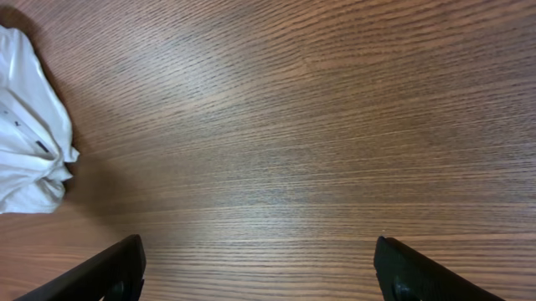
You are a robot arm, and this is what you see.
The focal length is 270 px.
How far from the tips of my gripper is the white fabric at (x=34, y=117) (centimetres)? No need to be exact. Approximately 31 centimetres.
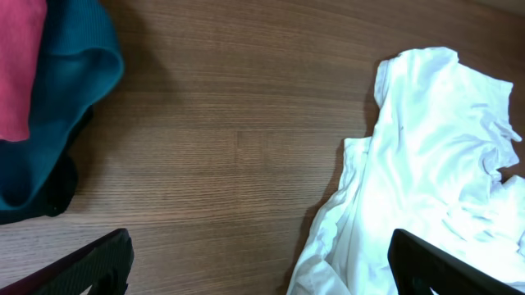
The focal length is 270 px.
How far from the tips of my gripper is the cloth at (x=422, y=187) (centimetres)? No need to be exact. Approximately 38 centimetres.
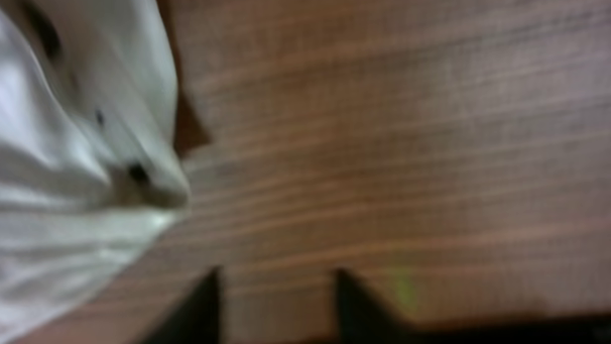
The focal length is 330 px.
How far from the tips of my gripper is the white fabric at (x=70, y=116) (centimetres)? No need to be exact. Approximately 9 centimetres.
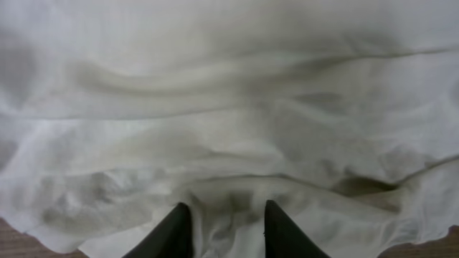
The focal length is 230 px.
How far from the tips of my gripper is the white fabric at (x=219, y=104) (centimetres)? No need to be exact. Approximately 4 centimetres.
